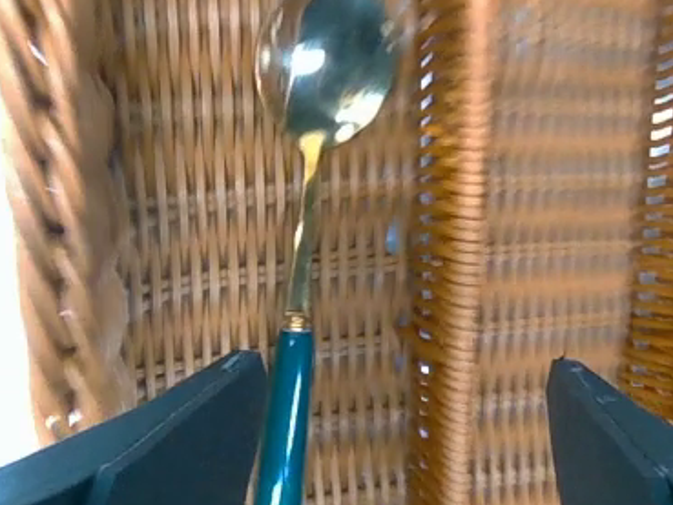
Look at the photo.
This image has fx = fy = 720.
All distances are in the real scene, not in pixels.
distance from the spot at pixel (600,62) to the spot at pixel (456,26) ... 80 millimeters
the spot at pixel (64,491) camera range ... 79 millimeters
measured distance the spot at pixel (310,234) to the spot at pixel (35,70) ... 91 millimeters
